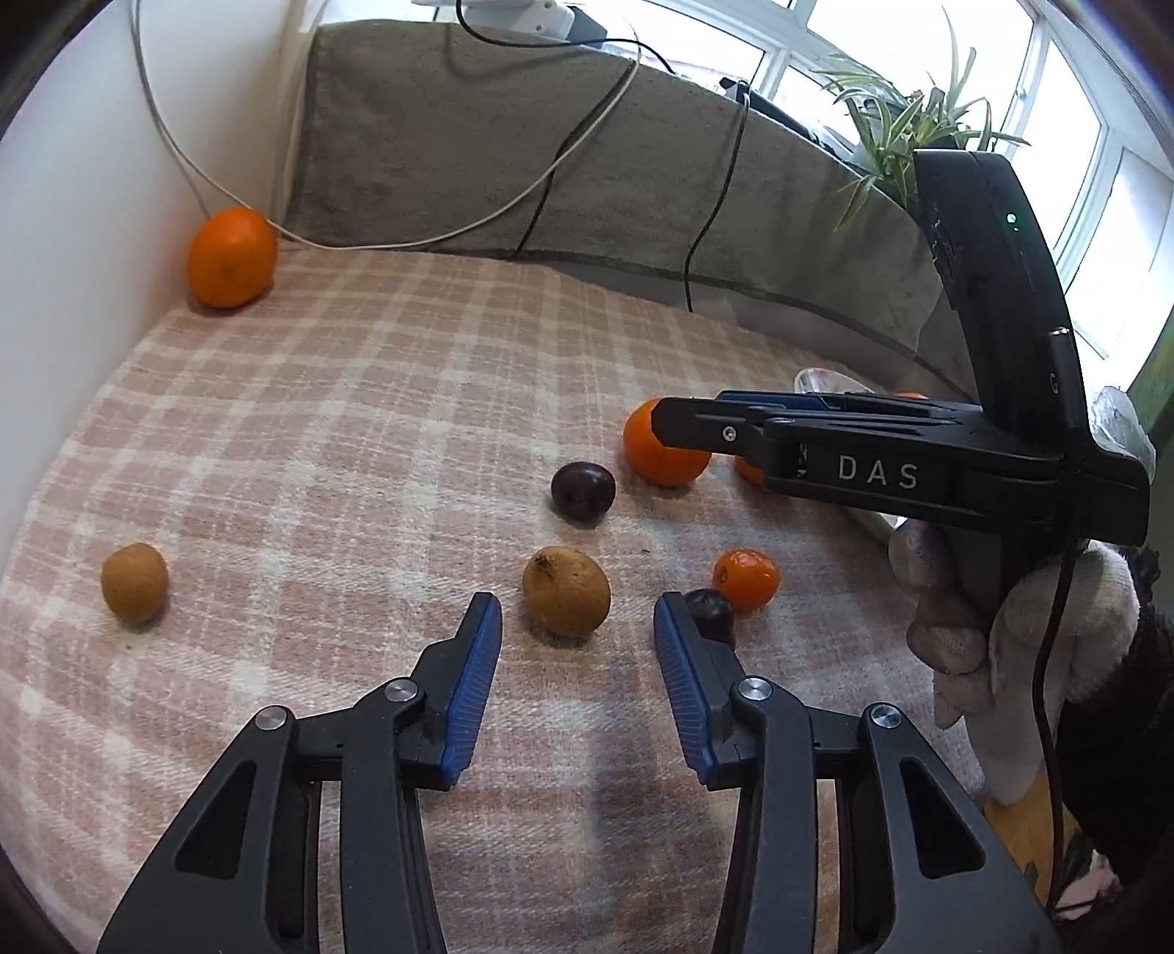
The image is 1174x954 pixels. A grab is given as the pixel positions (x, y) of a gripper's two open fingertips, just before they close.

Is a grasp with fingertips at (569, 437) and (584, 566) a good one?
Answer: No

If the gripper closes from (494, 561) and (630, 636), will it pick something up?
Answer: Yes

